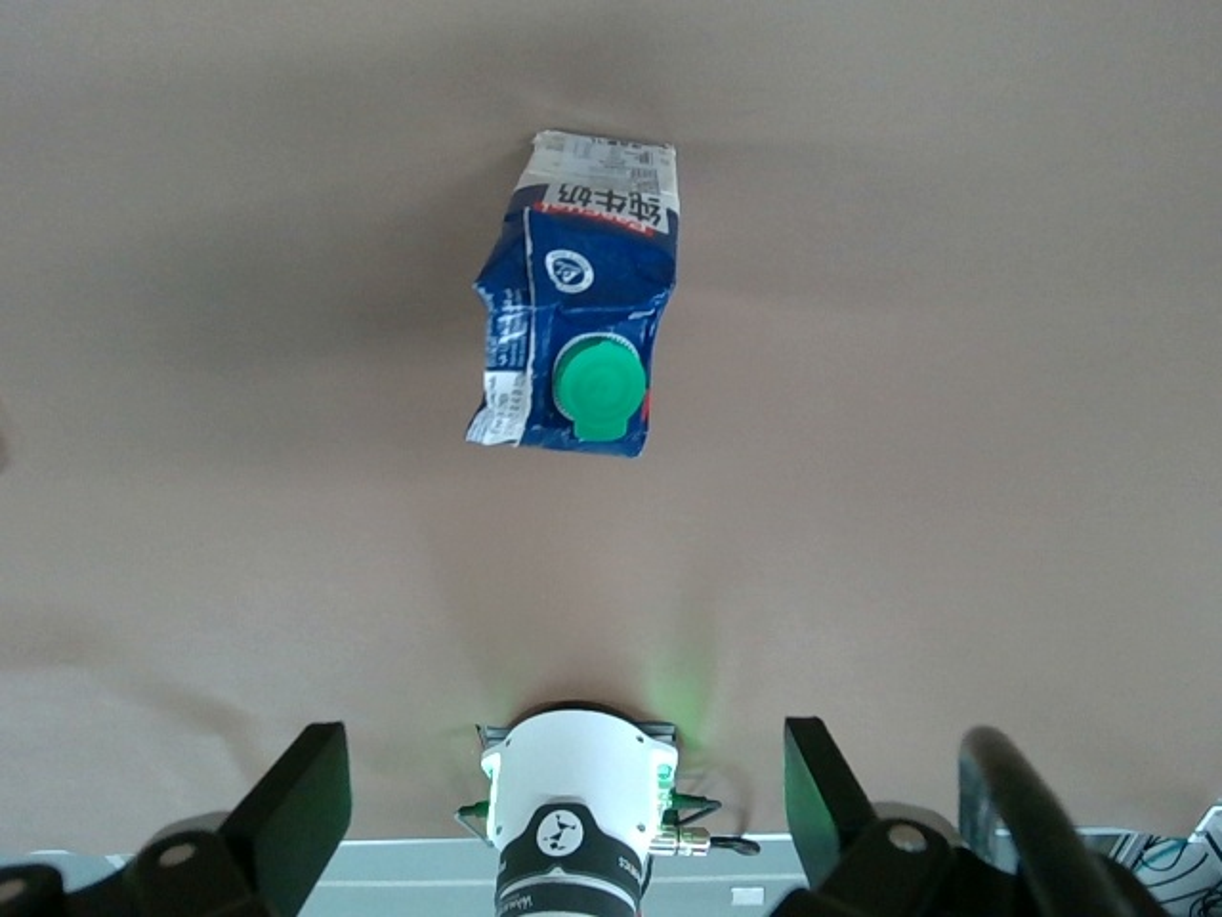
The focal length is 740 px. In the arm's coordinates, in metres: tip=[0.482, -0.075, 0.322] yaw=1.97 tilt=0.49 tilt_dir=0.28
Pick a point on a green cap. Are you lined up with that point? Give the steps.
Green cap: at (600, 383)
Going straight down, the gripper lands at: (600, 436)
Error right in the picture ≈ 0.001 m
Error up in the picture ≈ 0.019 m
Picture right, in the arm's axes = (cos(yaw), sin(yaw)) = (cos(1.97), sin(1.97)) = (-0.389, 0.921)
Picture up, in the arm's axes = (-sin(yaw), cos(yaw)) = (-0.921, -0.389)
Move = error right × picture right + error up × picture up = 0.001 × (-0.389, 0.921) + 0.019 × (-0.921, -0.389) = (-0.018, -0.006) m
Goal = tip + move = (0.482, -0.075) + (-0.018, -0.006) = (0.464, -0.081) m
Distance to move = √((-0.018)² + (-0.006)²) = 0.019 m
Lined up (within 0.02 m)? 0.019 < 0.02, so yes
